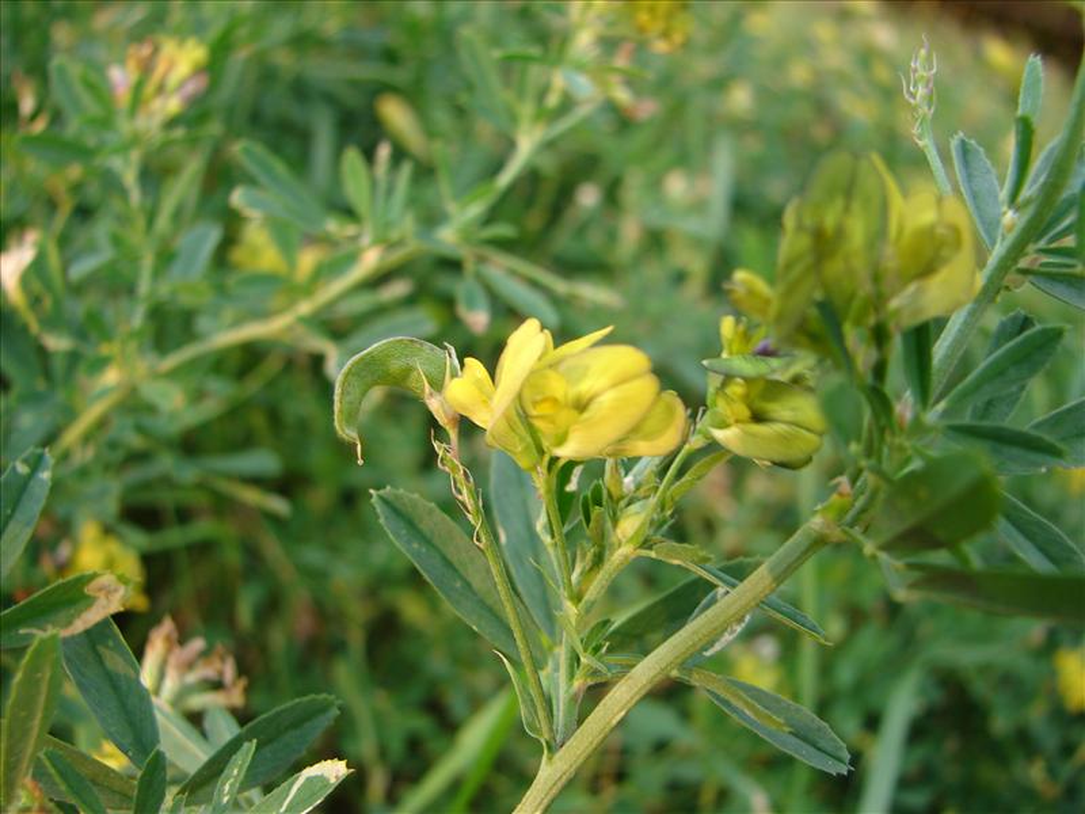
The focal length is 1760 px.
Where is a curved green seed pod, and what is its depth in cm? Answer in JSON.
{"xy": [388, 372], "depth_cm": 13.1}
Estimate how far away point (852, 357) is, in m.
0.12
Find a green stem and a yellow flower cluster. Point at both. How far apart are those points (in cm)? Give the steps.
Green stem: at (516, 626), depth ≈ 12.8 cm
Yellow flower cluster: at (568, 400), depth ≈ 12.3 cm
Offset in the image plane ≈ 1.7 cm
Depth offset = 12.8 − 12.3 = 0.5 cm
Distance = √(offset in the image plane² + depth offset²) = √(1.7² + 0.5²) = 1.8 cm
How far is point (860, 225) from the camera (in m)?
0.11
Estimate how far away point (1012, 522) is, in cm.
13.2
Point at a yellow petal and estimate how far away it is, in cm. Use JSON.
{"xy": [769, 442], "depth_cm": 12.2}
